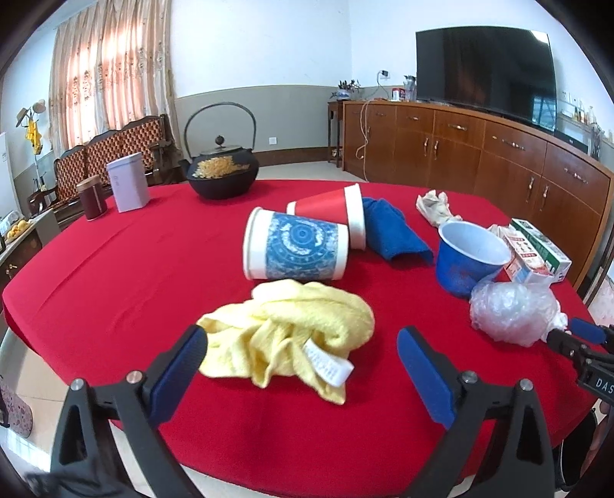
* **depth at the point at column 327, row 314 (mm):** 121
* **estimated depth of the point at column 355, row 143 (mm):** 1960
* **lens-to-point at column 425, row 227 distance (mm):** 310
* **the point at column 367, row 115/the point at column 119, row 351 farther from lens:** point at column 367, row 115
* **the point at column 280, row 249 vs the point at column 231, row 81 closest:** point at column 280, row 249
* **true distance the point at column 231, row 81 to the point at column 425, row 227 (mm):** 2593
